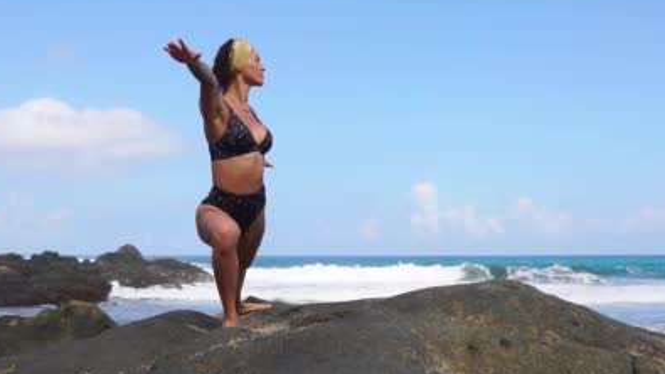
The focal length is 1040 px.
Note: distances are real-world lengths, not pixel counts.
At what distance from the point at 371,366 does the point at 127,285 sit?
3272 cm

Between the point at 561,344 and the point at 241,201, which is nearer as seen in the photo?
the point at 561,344

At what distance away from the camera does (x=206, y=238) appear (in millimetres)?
5556

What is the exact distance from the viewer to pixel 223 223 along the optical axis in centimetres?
546

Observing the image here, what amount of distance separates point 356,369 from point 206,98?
1.88 metres

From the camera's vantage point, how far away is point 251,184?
5.63 m

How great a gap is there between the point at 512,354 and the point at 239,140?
1929mm

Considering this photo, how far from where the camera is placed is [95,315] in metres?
10.8

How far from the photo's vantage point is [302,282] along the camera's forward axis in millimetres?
52561

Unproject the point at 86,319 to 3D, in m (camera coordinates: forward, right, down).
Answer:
(10.82, -2.57, 1.38)

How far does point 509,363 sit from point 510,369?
1.5 inches

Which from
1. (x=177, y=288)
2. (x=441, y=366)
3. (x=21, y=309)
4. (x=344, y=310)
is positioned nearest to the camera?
(x=441, y=366)

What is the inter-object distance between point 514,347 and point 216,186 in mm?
1918

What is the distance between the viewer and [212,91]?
17.4 ft

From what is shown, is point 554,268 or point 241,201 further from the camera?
point 554,268

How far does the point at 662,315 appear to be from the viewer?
79.3 ft

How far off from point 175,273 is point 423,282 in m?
16.7

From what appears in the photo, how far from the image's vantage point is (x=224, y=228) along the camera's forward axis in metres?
5.44

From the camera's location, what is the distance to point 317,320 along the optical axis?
5.04 metres

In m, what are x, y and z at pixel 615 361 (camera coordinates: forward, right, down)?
(4.50, 1.19, 0.73)

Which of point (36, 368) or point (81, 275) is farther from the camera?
point (81, 275)

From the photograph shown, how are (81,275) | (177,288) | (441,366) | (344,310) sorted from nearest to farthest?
(441,366) < (344,310) < (81,275) < (177,288)

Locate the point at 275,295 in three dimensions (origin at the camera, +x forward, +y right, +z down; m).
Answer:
(37.98, -2.09, 3.94)
